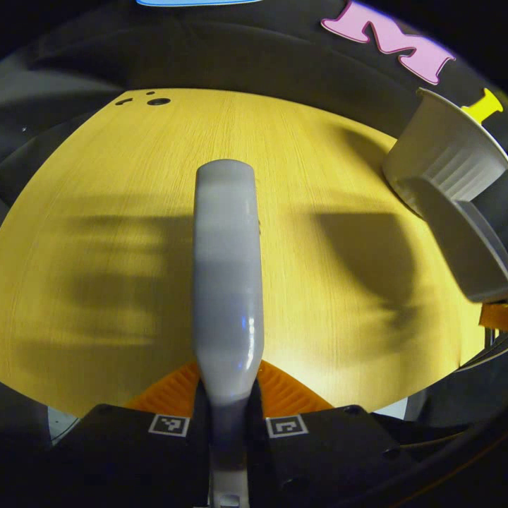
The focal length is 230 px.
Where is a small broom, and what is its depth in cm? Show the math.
Location: (228, 282)
Opposite edges: (192, 333), (263, 333)
Size in pixels = 263 − 192 = 71 px
Physical size ≈ 3.4 cm
Distance from the camera = focal length × physical size / size in pixels = 230 × 3.4 / 71 = 11.0 cm
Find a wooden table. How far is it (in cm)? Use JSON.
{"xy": [97, 212], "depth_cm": 21.3}
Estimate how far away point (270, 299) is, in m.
0.198
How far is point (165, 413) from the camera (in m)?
0.074
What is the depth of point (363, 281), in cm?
21.9
